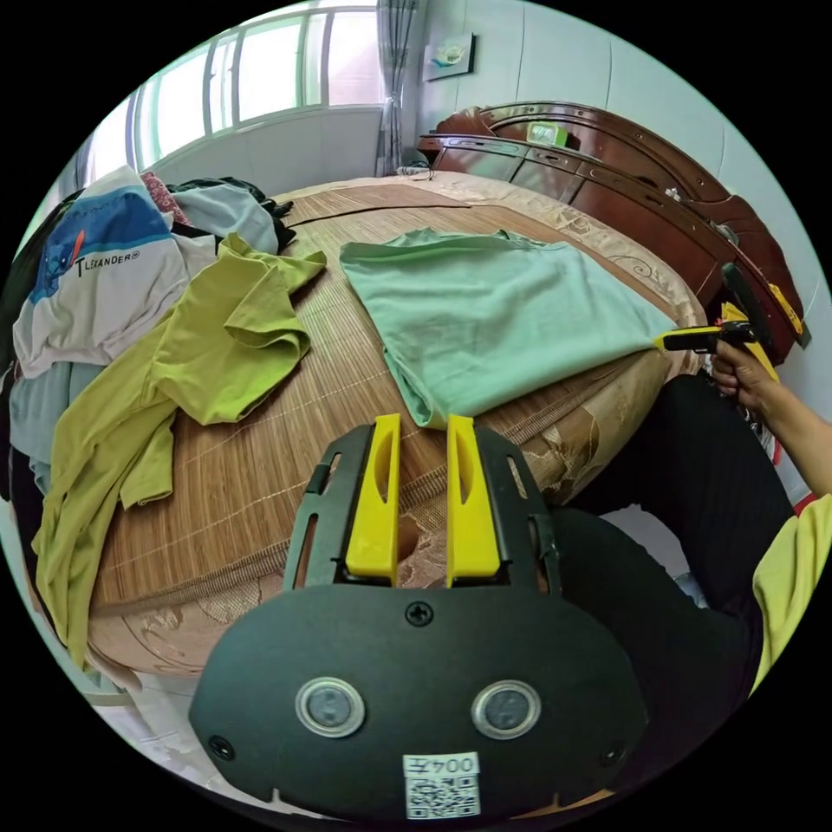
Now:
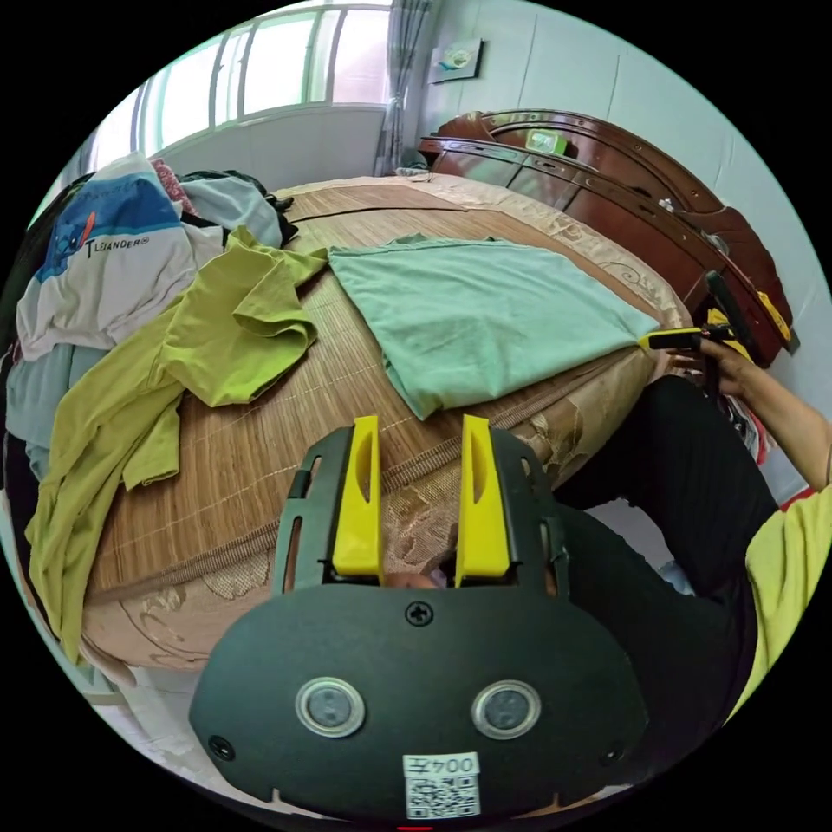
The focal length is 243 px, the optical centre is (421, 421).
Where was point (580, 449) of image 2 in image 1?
[595, 461]
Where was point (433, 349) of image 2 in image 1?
[439, 354]
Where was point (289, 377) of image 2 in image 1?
[280, 392]
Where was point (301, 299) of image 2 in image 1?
[295, 306]
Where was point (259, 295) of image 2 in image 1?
[251, 305]
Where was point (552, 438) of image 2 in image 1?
[566, 452]
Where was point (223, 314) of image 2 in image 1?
[214, 326]
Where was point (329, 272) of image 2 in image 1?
[326, 276]
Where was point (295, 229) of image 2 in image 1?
[293, 233]
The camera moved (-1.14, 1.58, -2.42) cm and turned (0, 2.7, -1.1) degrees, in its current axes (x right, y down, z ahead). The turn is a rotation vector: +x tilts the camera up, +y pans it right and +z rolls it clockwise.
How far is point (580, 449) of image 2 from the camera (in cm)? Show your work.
Match in image 1: (595, 461)
Lens distortion: too large to triangulate
Estimated depth ≈ 30.6 cm
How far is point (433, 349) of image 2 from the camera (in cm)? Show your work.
Match in image 1: (439, 354)
Lens distortion: small
Corrected for the turn = (439, 354) rotated by (0, -2.7, 1.1) degrees = (429, 354)
Disparity in y = 354 - 349 = 5 px, too small to triangulate
Estimated depth ≈ 29.6 cm
